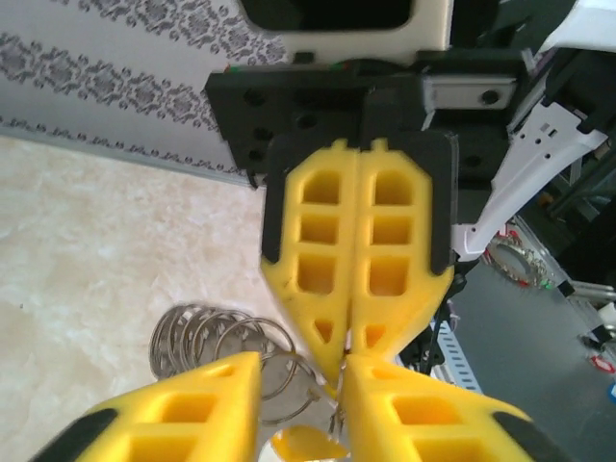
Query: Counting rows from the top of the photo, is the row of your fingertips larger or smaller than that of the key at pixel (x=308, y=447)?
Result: smaller
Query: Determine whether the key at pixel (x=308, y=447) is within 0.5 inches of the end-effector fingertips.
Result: no
